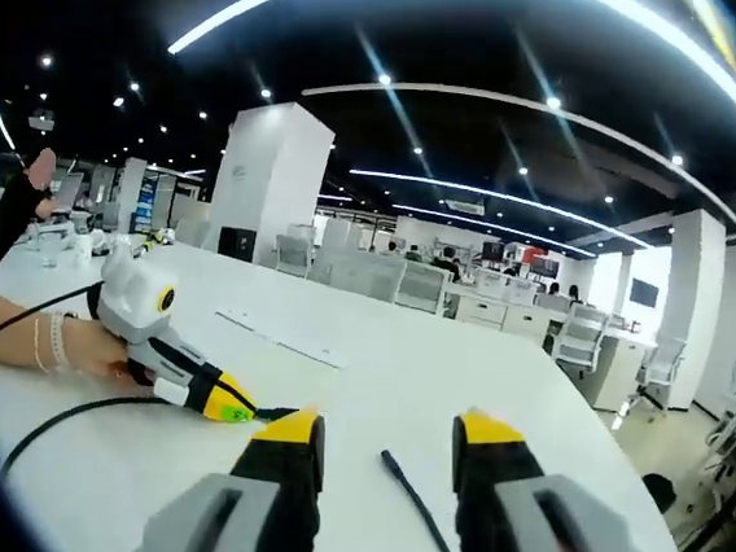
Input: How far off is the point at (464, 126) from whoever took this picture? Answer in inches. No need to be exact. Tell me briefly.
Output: Along the camera's viewing axis, the point at (464, 126) is 123 in out.
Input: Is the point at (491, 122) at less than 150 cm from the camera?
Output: no
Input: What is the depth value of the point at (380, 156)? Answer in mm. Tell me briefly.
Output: The camera is separated from the point at (380, 156) by 4836 mm.
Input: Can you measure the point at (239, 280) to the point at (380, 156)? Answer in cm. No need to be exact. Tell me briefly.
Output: Measured in 3D, the distance from the point at (239, 280) to the point at (380, 156) is 465 cm.
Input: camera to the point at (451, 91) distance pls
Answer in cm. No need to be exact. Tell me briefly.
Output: The depth of the point at (451, 91) is 213 cm.
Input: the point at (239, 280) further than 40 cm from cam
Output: yes
